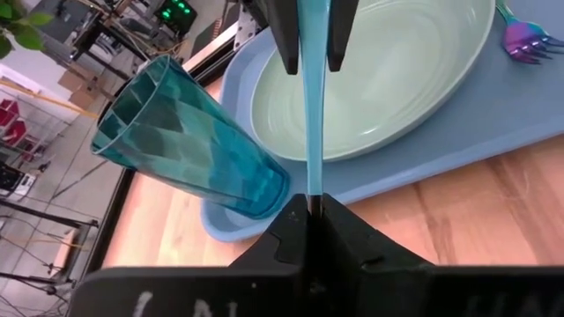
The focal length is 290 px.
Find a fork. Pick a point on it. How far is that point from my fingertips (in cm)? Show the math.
Where the fingertips would meet: at (310, 211), depth: about 11.0 cm
Fork: at (524, 40), depth: about 20.8 cm
Forward = object depth - fingertip depth = 20.8 - 11.0 = 9.8 cm
Right of the fingertips: about 16.7 cm
Down from the fingertips: about -10.9 cm
Distance = sqrt(forward^2 + right^2 + down^2) = sqrt(9.8^2 + 16.7^2 + (-10.9)^2) = 22.2 cm
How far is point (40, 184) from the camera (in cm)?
470.9
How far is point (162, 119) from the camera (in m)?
0.19
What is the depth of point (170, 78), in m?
0.19
